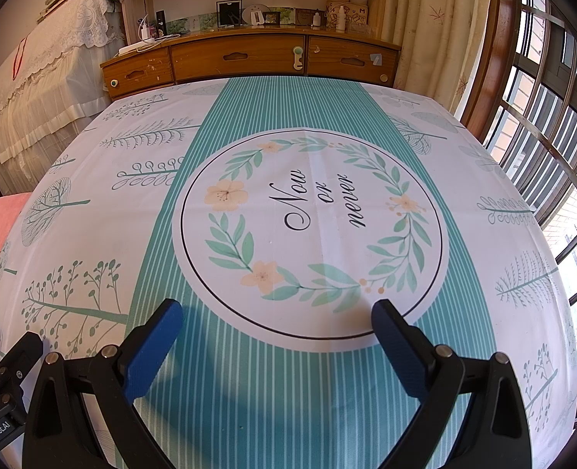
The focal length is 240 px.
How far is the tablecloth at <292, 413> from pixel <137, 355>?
2.7 inches
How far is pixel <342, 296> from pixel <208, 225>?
3.5 inches
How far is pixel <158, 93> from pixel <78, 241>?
12.2 inches
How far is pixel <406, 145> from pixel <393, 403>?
8.9 inches
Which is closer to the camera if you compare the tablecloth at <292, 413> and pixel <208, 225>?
The tablecloth at <292, 413>.
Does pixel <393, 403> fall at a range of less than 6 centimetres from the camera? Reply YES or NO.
NO
